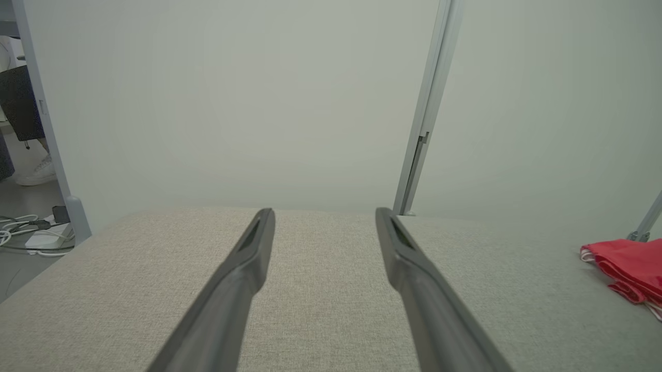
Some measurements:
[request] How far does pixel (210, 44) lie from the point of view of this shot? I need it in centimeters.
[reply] 58 cm
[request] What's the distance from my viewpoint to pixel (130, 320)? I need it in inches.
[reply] 9 in
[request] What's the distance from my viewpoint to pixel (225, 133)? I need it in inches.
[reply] 26 in
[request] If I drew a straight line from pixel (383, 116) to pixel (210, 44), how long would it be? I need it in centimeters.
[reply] 46 cm
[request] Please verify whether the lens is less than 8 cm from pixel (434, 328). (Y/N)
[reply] Y
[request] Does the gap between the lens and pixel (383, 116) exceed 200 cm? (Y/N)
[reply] N
